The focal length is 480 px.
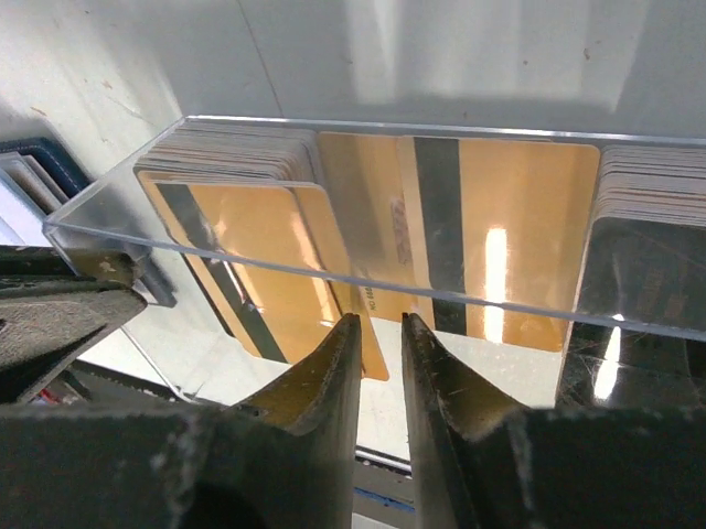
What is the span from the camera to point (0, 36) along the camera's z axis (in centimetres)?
18.0

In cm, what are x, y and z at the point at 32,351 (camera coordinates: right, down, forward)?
(-9.7, 2.6, 14.9)

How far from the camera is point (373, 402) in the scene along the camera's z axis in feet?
0.89

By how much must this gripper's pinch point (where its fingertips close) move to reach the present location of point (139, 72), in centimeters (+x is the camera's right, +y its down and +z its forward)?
(-8.1, -8.3, 1.6)

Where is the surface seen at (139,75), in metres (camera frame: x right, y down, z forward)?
(-0.073, -0.065, 0.166)

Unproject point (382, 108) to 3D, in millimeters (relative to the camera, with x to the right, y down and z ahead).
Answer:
(9, -45, 137)

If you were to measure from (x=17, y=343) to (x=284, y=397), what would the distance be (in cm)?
10.7

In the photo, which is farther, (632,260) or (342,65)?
(342,65)

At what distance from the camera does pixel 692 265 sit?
3.52 inches

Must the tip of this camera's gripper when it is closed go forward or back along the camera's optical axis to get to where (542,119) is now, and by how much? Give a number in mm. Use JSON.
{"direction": "back", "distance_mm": 29}

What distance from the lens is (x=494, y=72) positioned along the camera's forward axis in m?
0.12

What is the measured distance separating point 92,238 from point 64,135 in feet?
0.32

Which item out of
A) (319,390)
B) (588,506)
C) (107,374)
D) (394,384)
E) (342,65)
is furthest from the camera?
(107,374)

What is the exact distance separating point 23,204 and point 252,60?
0.14 metres

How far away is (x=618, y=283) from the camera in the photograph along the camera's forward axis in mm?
92

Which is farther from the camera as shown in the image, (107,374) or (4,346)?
(107,374)

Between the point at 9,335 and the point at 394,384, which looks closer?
the point at 9,335

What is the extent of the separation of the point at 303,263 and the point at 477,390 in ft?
0.20

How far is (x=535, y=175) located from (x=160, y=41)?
122 mm

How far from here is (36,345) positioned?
0.15 metres

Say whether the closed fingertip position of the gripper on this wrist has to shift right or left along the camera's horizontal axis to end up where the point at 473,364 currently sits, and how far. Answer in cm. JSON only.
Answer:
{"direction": "right", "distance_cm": 4.4}

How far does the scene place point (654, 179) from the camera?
101mm

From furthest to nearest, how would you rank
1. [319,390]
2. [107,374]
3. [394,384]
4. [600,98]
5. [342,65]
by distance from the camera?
[107,374], [394,384], [342,65], [600,98], [319,390]

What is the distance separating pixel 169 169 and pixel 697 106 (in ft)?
0.46

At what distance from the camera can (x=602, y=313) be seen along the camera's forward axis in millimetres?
91

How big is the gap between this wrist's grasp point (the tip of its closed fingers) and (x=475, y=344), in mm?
60

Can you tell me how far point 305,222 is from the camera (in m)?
0.13
